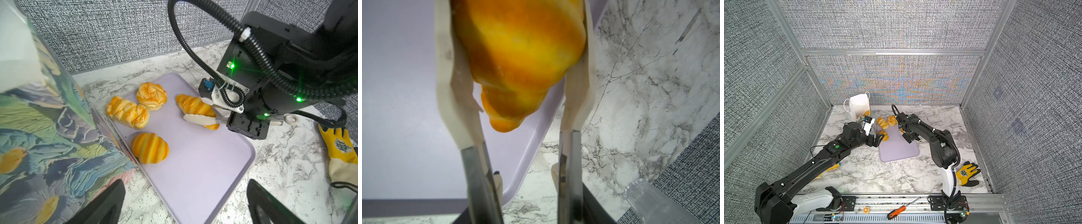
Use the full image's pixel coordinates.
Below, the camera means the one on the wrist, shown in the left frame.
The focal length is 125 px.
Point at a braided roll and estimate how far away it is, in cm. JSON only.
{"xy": [127, 112], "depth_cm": 31.4}
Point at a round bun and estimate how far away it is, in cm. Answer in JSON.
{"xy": [152, 96], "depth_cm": 35.6}
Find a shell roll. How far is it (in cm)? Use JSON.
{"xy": [148, 148], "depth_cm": 27.8}
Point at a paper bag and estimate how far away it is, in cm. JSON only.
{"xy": [48, 136], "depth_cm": 10.0}
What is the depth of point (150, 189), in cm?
28.0
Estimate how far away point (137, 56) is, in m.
0.512
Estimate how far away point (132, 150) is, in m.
0.291
